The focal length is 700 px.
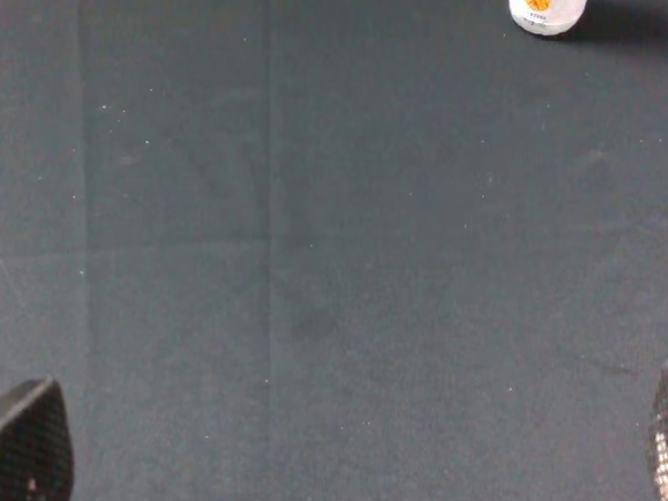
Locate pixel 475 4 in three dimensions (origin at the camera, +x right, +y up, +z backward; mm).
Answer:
(98, 171, -489)

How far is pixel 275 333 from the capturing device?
1.195 feet

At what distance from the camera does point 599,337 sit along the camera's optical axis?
0.37 metres

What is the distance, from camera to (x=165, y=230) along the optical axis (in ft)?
1.29

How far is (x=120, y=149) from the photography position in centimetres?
42.2

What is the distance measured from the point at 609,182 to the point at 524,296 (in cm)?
9.5

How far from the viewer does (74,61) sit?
1.497 feet

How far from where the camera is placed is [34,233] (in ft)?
1.28

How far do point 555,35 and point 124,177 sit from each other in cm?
29.6

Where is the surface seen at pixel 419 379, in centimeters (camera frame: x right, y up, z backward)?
(4.3, -6.4, -35.3)

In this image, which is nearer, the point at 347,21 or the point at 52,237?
the point at 52,237

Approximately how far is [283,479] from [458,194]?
0.19 metres

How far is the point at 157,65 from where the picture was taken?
1.498ft

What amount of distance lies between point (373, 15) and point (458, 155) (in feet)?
0.42

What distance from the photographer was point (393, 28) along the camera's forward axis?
0.48 m

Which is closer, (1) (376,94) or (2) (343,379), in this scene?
(2) (343,379)

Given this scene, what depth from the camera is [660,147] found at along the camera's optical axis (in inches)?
16.88

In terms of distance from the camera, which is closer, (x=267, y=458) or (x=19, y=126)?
(x=267, y=458)

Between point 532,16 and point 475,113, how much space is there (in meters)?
0.08

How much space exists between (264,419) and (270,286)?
72 mm

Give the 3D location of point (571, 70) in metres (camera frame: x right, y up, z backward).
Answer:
(0.154, 0.116, -0.459)
